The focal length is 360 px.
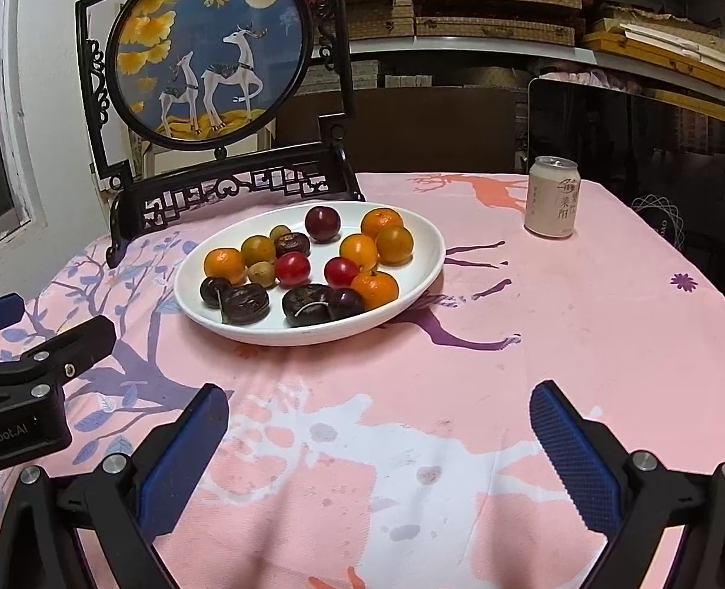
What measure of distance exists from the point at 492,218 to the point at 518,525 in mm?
384

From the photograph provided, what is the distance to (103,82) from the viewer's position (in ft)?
1.185

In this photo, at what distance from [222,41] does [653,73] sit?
131.2cm

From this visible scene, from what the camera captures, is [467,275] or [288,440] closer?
[288,440]

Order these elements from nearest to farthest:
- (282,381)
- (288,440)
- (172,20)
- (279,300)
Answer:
(288,440) < (282,381) < (279,300) < (172,20)

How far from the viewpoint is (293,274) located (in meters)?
0.318

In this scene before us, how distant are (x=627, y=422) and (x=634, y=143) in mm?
1149

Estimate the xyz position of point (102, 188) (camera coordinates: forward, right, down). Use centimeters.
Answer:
(115.1, -106.9, -41.6)

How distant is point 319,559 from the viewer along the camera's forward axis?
0.139 m

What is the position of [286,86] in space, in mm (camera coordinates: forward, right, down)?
(448, -112, -295)

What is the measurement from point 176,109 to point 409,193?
0.375m

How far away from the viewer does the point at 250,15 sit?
376mm

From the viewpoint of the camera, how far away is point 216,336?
28.9 cm

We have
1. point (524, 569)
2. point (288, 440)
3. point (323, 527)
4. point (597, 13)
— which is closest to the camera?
point (524, 569)

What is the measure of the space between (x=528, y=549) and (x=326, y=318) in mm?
203

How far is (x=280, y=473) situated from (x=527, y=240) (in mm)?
351

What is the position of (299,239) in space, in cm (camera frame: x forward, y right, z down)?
(37.2, -6.6, -5.7)

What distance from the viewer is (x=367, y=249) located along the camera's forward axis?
0.328 metres

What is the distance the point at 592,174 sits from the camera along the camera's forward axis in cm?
95.4

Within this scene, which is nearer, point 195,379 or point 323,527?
point 323,527

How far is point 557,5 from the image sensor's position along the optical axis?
0.729 meters

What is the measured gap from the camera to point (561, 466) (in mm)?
84

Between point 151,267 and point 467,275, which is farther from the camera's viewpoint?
point 151,267
